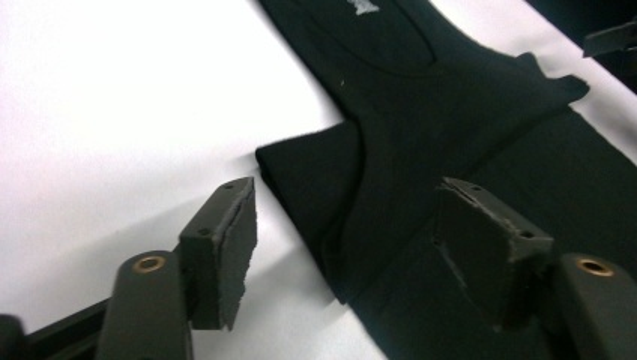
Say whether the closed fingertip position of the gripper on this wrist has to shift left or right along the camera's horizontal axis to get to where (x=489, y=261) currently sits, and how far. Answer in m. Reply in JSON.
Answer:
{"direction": "right", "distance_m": 0.030}

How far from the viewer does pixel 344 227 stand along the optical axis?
0.161m

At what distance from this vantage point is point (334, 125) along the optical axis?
202 mm

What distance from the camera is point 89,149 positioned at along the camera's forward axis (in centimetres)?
13.6

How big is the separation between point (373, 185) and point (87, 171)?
5.27 inches

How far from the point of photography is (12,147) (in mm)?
125

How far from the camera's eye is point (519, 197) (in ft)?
0.777

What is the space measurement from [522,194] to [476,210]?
19.4 cm

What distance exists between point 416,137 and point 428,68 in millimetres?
91

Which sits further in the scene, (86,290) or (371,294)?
(371,294)

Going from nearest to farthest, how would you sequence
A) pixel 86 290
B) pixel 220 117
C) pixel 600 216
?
pixel 86 290, pixel 220 117, pixel 600 216

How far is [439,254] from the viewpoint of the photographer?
0.176 meters

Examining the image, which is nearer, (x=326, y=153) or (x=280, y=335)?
(x=280, y=335)

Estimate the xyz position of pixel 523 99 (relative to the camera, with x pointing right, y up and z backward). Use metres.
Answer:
(0.195, 0.077, -0.308)

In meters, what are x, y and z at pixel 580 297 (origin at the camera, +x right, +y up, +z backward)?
(0.043, -0.019, -0.054)

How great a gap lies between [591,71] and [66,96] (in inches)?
23.71

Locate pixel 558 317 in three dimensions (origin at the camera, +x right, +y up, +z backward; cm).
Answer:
(4.5, -2.6, -6.0)

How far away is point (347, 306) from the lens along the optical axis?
0.468 ft

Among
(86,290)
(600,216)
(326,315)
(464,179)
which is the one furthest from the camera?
(600,216)

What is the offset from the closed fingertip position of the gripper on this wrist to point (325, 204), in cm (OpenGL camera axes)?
(-0.6, -0.5, -5.0)

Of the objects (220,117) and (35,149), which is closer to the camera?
(35,149)

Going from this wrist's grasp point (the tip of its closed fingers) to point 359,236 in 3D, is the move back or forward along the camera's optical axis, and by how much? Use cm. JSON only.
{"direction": "forward", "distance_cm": 4.9}

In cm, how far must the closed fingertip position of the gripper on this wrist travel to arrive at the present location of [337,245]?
4.8

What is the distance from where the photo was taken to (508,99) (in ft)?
0.978

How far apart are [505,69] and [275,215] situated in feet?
0.985

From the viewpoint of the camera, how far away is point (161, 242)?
0.419ft

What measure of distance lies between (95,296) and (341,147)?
13.1cm
